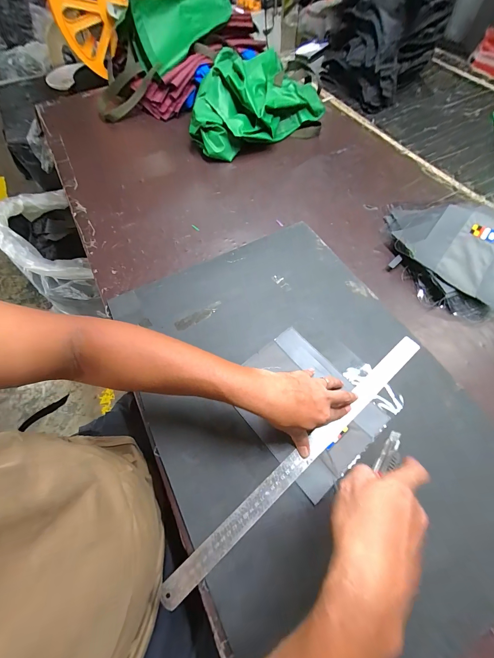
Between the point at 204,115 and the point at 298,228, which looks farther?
the point at 204,115

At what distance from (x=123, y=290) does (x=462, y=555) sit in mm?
671

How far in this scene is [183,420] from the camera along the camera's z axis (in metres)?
0.422

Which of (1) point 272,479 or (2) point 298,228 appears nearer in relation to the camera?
(1) point 272,479

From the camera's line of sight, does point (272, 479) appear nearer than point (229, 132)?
Yes

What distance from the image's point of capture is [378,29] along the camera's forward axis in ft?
2.637

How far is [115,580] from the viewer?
250 mm

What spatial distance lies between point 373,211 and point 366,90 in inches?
22.41

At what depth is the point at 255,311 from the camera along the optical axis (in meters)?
0.505

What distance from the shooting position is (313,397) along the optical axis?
0.341m

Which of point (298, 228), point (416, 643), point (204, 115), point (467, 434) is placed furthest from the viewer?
point (204, 115)

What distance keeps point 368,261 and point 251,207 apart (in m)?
0.311

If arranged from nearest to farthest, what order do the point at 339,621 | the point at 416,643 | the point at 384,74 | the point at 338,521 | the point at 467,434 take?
the point at 339,621 → the point at 338,521 → the point at 416,643 → the point at 467,434 → the point at 384,74

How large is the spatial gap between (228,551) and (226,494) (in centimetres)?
6.3

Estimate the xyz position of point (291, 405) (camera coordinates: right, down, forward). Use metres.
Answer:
(0.056, 0.096, 0.321)

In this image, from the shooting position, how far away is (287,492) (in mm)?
363

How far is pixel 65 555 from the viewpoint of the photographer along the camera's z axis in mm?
220

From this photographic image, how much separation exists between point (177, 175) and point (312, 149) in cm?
40.6

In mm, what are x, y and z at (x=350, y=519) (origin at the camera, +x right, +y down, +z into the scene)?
(88, 163, 220)

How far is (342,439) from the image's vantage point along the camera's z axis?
15.51 inches

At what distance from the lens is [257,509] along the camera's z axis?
35.2 cm

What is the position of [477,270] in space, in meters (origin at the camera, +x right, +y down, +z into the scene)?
(0.455, -0.113, 0.515)

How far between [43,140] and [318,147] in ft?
3.359
